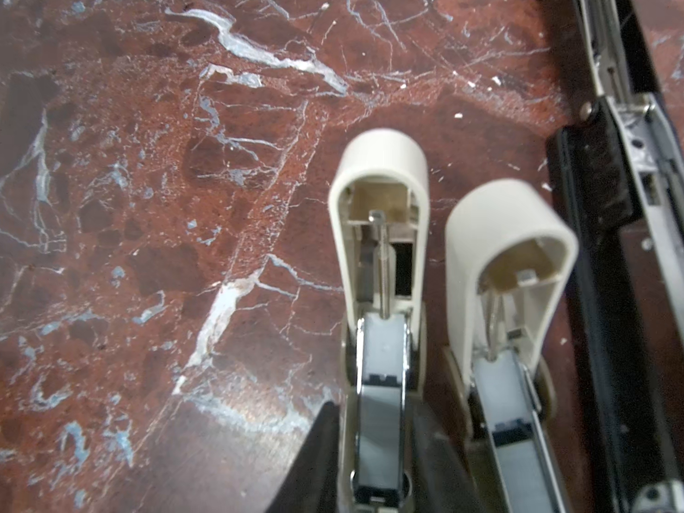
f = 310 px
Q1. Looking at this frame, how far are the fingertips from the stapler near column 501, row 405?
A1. about 1.6 in

